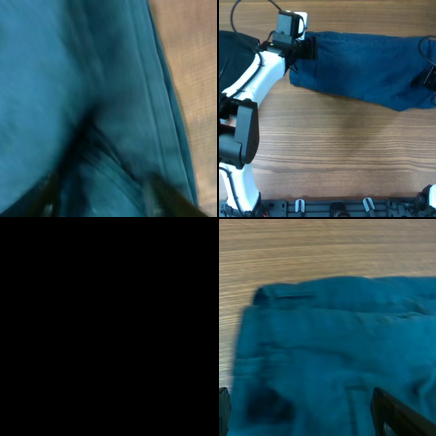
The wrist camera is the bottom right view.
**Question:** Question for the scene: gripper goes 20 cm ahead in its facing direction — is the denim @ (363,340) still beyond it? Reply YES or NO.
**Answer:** NO

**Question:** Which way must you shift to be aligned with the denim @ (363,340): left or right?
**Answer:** right

